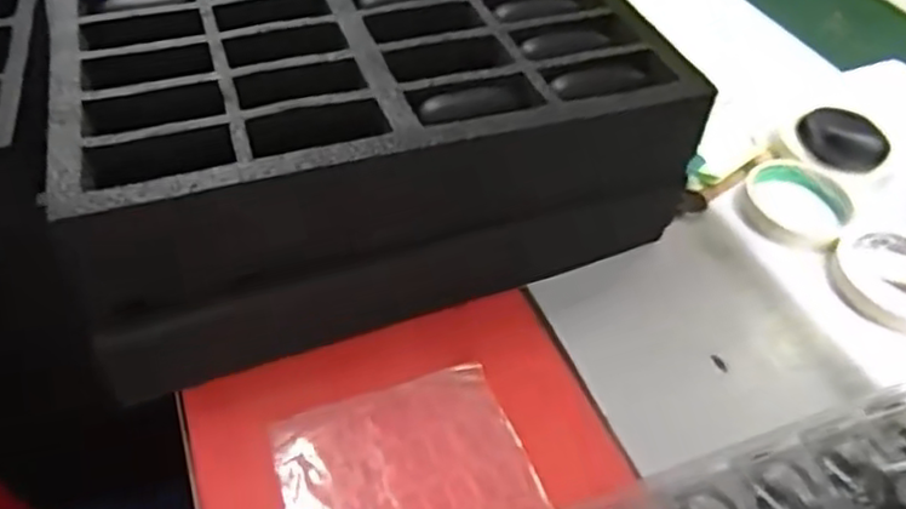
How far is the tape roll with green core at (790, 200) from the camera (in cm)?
64.8
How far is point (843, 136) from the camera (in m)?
0.658
